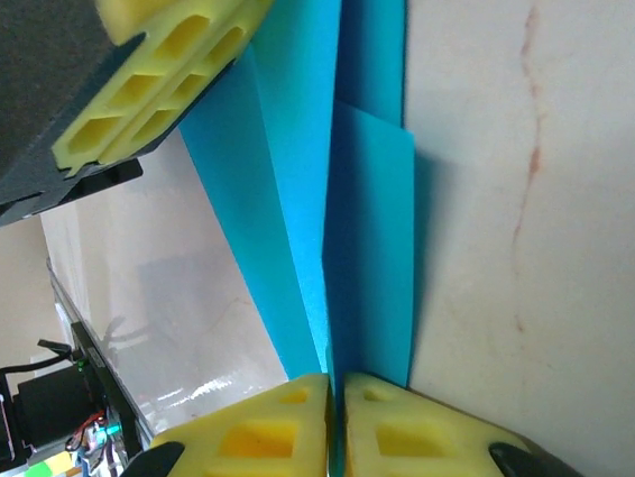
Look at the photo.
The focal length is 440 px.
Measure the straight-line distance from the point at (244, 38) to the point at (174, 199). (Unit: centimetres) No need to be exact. Somewhere around 9 cm.
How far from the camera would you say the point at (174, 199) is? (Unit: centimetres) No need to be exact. 16 cm from the camera.
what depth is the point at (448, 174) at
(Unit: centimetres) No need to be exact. 7 cm from the camera.
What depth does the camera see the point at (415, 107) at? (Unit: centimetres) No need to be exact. It's roughly 7 cm from the lens.
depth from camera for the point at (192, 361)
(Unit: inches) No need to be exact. Roughly 8 in from the viewpoint.
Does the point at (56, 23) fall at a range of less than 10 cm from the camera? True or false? True.
